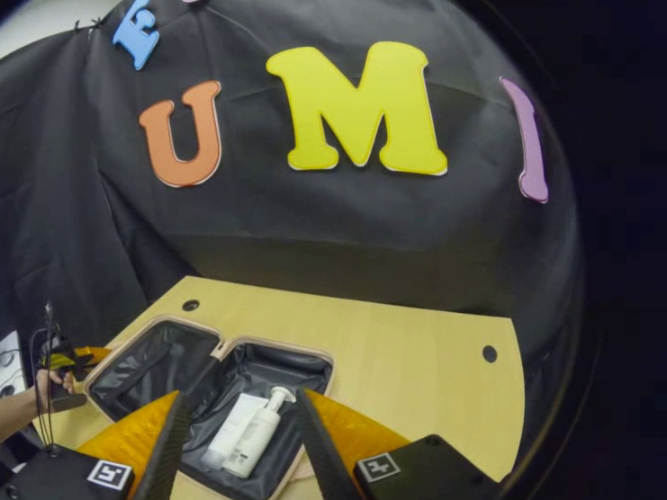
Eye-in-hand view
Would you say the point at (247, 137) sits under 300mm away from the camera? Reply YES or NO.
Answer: NO
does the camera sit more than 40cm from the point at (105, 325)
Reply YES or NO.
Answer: YES
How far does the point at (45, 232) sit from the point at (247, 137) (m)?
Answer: 0.701m
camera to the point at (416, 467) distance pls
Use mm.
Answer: 64mm
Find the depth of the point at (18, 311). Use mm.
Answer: 618mm
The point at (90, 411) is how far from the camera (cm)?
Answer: 35.6cm
